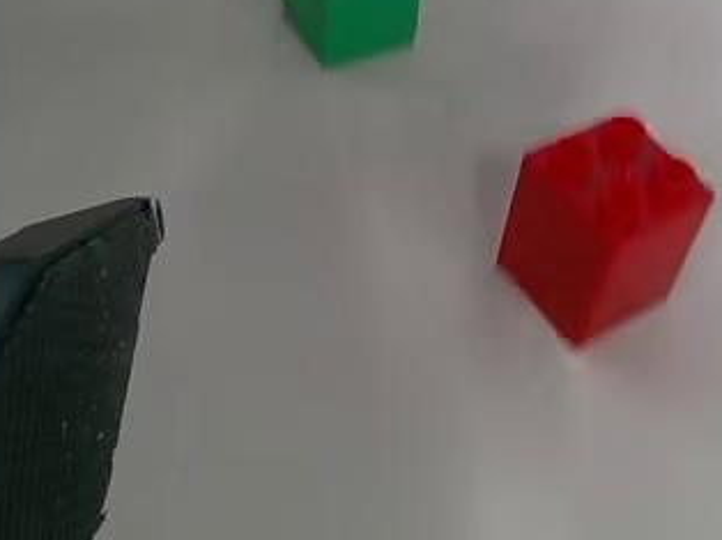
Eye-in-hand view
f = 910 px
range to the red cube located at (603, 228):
18.9 centimetres
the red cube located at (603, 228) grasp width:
4.8 centimetres
